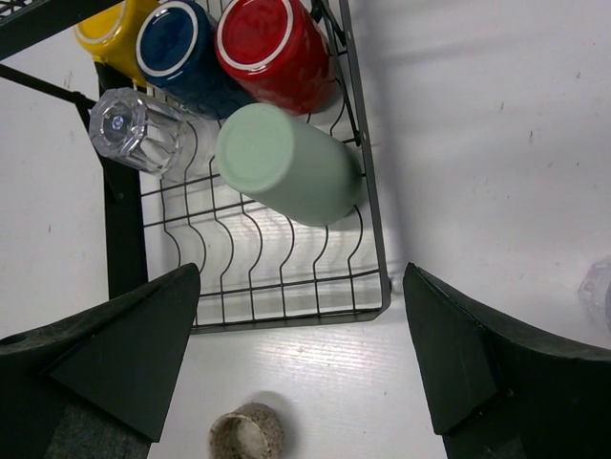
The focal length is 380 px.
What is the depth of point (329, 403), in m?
0.374
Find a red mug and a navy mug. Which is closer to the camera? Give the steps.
Red mug: pixel (272, 47), depth ≈ 29.4 cm
Navy mug: pixel (175, 45), depth ≈ 32.9 cm
Comparison: 29.4 < 32.9
Closer to the camera: red mug
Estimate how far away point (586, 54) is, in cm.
31.3
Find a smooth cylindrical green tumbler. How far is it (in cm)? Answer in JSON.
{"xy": [274, 158], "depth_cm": 23.8}
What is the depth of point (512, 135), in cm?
32.9
